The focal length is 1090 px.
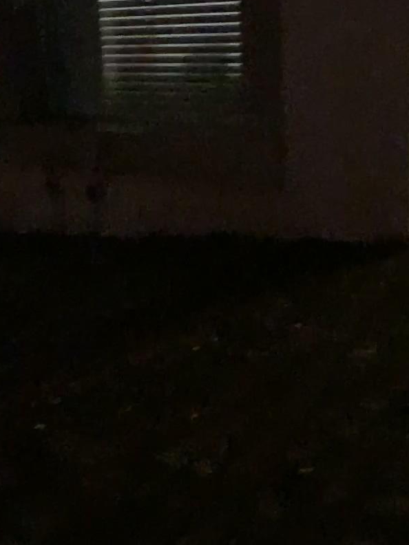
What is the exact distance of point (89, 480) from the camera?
2.52 metres

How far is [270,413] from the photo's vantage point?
9.00 feet

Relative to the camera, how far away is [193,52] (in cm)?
456

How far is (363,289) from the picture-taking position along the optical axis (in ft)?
11.4

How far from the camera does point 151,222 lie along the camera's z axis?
452 centimetres

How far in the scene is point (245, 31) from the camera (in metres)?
4.13

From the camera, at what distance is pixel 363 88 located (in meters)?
3.78

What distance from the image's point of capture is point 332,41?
384 cm

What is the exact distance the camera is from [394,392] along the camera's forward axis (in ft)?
9.07

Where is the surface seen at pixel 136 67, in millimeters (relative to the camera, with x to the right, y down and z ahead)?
(-305, -924, 4899)
